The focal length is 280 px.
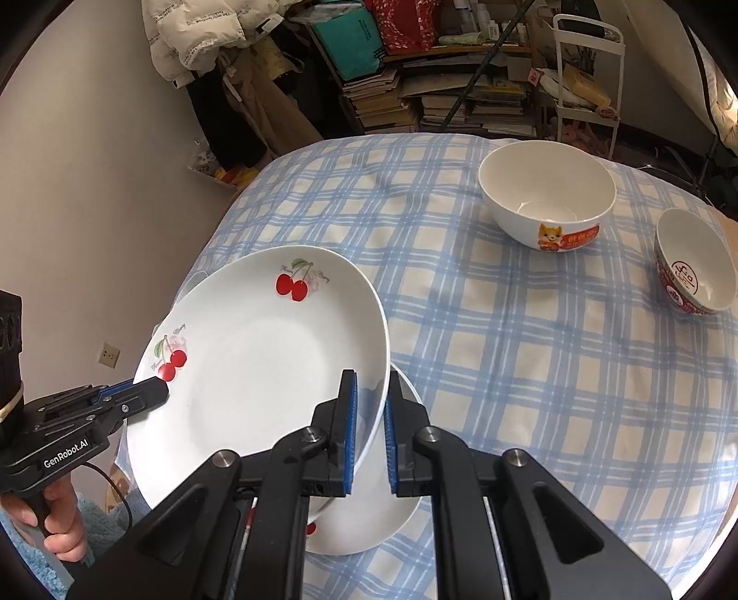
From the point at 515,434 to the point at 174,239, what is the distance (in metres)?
1.311

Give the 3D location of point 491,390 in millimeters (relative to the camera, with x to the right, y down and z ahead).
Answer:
(95, 65, 200)

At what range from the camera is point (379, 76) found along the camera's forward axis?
2.380 ft

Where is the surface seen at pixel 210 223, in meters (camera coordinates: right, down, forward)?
(-0.728, -0.382, 1.135)

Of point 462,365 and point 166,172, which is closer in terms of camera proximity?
point 462,365

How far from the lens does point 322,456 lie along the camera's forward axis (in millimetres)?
71

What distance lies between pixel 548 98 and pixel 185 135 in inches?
52.16

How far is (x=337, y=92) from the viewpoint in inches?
33.35

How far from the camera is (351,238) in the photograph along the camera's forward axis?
0.315 meters

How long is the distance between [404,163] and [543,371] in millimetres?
303

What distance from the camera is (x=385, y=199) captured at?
0.329 meters

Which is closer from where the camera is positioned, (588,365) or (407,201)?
(588,365)

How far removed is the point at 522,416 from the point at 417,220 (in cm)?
21.3

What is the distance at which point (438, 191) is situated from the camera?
29.8 centimetres

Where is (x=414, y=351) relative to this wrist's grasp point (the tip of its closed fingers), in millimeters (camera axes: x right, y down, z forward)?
(38, 1, 106)

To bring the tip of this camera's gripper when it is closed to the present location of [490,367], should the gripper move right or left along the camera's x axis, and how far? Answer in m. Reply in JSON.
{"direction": "right", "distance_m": 0.095}

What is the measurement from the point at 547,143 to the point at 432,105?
0.770 meters

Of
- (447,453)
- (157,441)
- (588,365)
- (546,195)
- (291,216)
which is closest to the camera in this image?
(447,453)

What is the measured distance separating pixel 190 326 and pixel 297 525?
0.182 meters

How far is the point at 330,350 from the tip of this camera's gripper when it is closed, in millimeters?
37

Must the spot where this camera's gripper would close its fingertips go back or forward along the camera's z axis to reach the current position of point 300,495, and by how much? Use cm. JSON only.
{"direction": "back", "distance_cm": 7.5}

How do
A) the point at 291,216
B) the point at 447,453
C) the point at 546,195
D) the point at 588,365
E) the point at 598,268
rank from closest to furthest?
the point at 447,453, the point at 588,365, the point at 598,268, the point at 546,195, the point at 291,216

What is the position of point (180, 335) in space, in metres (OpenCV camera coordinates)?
(-0.139, 0.022, 0.178)

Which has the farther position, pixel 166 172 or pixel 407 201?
pixel 166 172

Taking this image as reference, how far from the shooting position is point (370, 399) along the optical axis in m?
0.122

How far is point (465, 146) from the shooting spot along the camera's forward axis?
1.057 feet

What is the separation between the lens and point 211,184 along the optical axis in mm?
1060
